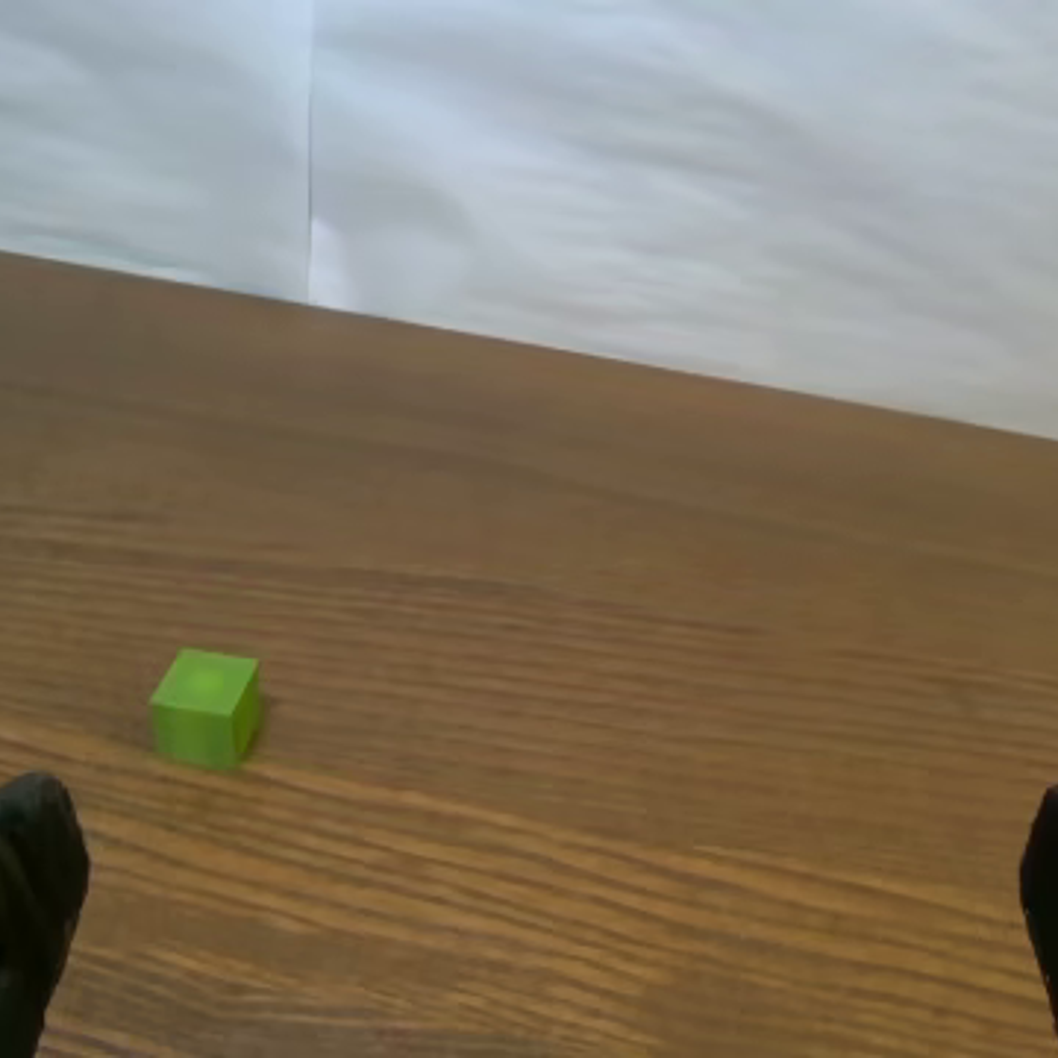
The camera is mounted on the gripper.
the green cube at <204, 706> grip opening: 0.036 metres
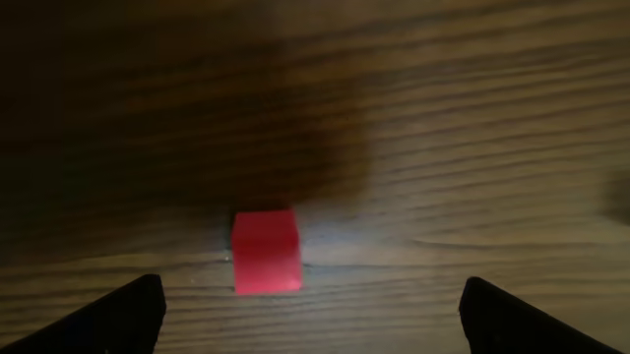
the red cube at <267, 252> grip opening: 0.026 metres
